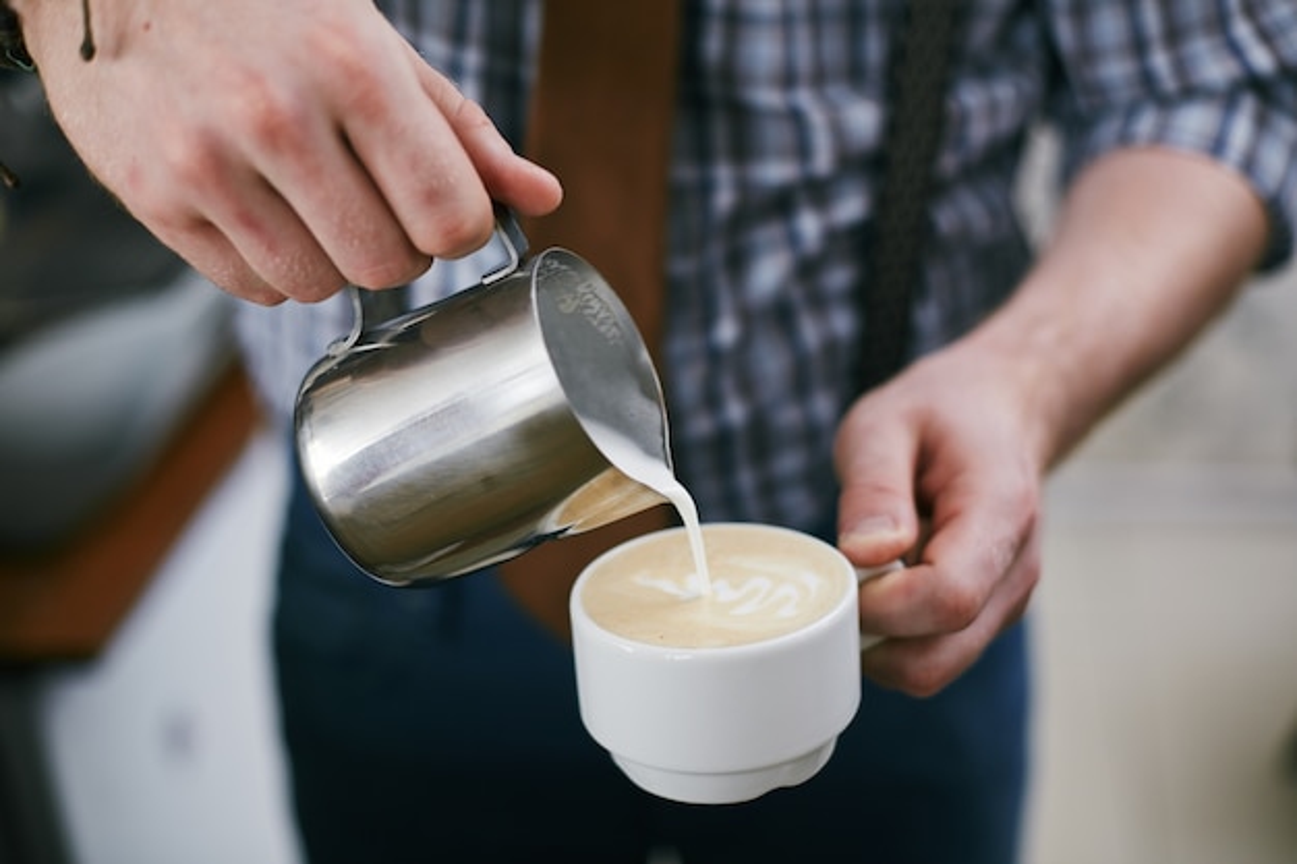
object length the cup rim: 3 inches
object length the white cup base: 2 inches
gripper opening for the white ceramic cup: 3 inches
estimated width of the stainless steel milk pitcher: 3 inches
